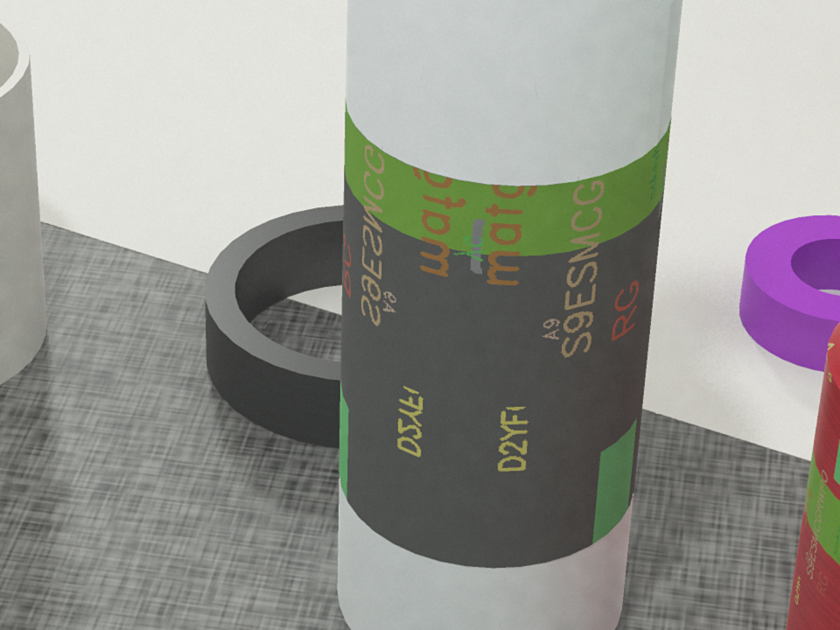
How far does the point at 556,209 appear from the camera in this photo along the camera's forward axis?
0.569m

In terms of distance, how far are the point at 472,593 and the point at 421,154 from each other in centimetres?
12.4

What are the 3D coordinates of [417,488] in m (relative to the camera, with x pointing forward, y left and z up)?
(0.618, 0.001, -0.042)

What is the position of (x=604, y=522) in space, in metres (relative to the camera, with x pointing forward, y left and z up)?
(0.634, -0.046, -0.052)

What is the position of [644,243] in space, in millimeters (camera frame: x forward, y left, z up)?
(594, -52, 17)

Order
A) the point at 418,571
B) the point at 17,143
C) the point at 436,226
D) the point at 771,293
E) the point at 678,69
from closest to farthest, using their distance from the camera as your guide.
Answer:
the point at 436,226
the point at 418,571
the point at 17,143
the point at 771,293
the point at 678,69

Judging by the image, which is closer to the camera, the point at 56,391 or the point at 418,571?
the point at 418,571

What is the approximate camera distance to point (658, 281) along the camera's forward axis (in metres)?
0.805

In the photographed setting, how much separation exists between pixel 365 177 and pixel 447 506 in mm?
87

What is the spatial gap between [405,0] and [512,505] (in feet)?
0.438

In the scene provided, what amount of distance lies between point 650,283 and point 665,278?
7.87 inches

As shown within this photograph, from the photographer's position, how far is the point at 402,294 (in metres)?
0.590

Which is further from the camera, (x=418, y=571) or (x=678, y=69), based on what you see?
(x=678, y=69)

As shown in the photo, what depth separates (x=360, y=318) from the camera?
1.995 ft

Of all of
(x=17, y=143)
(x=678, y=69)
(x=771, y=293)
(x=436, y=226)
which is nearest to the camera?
(x=436, y=226)

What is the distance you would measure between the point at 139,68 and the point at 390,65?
361 mm

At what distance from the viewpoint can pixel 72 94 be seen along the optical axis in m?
0.891

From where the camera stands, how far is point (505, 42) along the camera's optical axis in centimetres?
54.4

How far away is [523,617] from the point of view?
0.637 m

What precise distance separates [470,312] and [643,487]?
152mm

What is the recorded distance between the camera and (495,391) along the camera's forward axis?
595mm

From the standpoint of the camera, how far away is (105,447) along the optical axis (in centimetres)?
72.6

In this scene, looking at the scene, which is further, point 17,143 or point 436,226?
point 17,143
